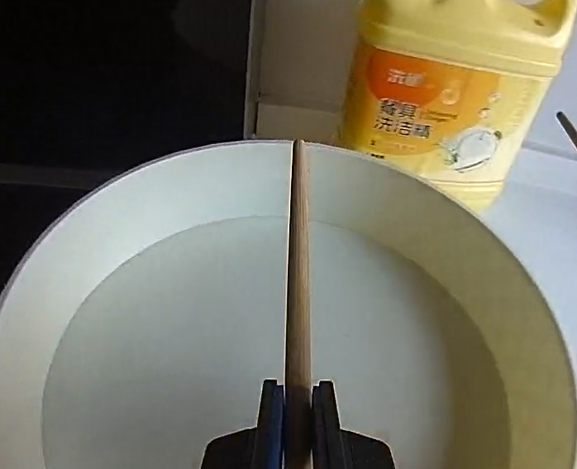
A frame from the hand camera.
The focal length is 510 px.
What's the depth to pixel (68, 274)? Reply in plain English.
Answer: Its depth is about 0.261 m.
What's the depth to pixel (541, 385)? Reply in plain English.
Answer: Its depth is about 0.239 m.
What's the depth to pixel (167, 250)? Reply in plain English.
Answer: Its depth is about 0.312 m.
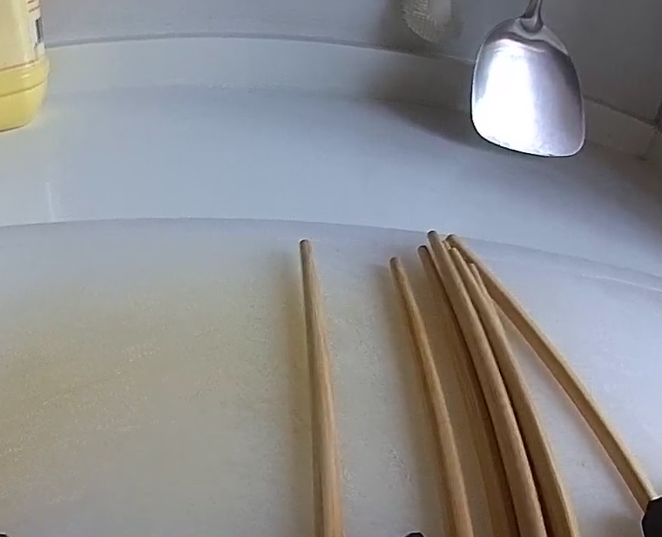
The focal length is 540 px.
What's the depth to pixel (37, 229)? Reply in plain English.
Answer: Its depth is about 0.194 m.
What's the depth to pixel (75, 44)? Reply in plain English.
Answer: Its depth is about 0.329 m.
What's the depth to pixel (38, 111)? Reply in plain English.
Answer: Its depth is about 0.301 m.
